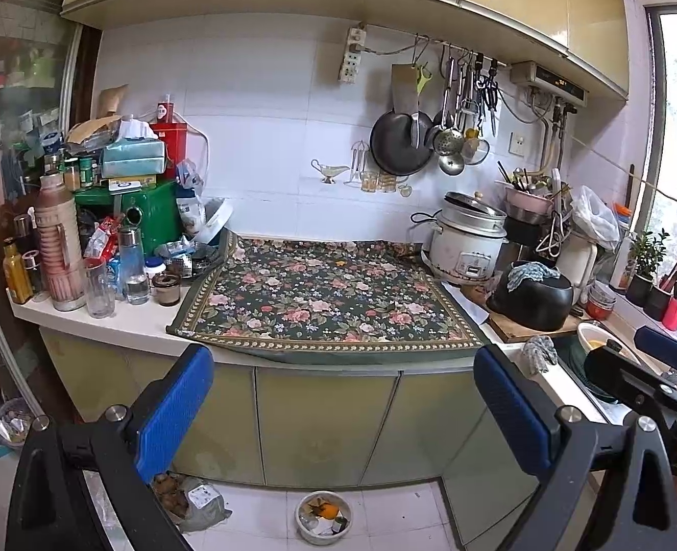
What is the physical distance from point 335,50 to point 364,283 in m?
0.74

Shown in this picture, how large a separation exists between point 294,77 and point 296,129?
17.6 centimetres

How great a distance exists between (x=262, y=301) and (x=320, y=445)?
1.442 feet

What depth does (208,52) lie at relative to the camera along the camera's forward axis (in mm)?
762

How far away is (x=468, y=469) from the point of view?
0.83 metres

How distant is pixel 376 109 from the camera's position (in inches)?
36.01

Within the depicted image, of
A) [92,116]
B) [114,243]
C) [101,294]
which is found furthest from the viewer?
[92,116]

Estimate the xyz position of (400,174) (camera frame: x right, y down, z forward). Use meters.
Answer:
(0.207, -0.335, 0.995)

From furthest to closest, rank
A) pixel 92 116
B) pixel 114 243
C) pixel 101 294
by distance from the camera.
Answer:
pixel 92 116 → pixel 114 243 → pixel 101 294

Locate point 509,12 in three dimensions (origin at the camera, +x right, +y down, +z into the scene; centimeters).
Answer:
(46.3, -70.0, 52.1)

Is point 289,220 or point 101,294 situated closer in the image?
point 101,294

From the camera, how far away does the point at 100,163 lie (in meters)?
0.65

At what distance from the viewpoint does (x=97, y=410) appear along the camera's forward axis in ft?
2.23

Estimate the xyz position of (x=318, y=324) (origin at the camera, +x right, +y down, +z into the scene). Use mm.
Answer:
(-46, 110, 704)

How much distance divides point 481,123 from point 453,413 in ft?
3.00

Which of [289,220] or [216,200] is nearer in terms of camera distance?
[216,200]

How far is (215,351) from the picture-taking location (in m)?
0.59

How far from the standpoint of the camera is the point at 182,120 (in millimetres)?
851

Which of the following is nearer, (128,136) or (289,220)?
(128,136)

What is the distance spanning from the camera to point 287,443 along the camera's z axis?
0.78 meters

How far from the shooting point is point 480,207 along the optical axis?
87.0 centimetres

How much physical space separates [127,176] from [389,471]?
1232 mm

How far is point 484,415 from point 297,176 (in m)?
0.97
